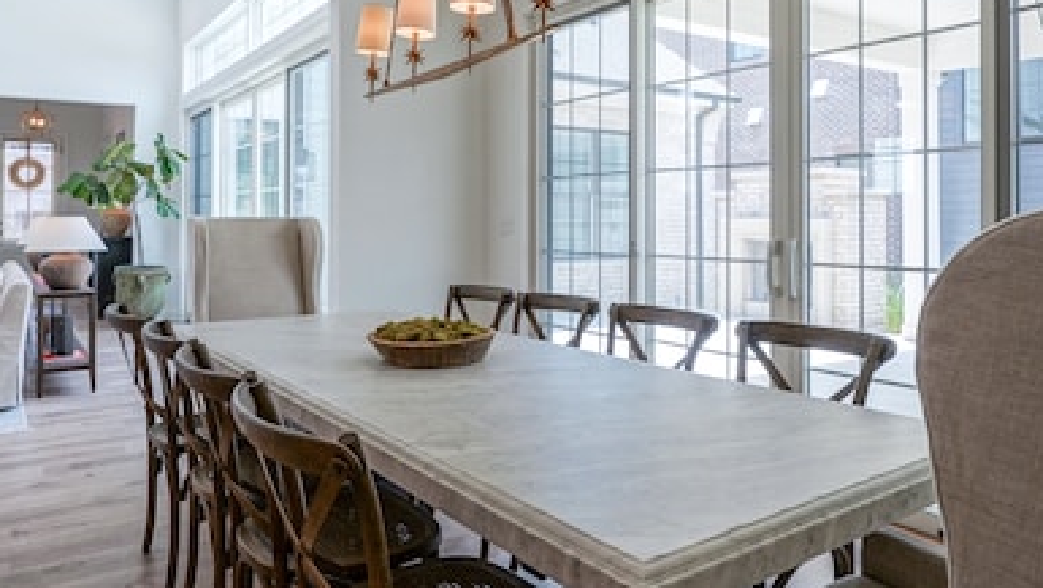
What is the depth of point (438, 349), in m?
2.182
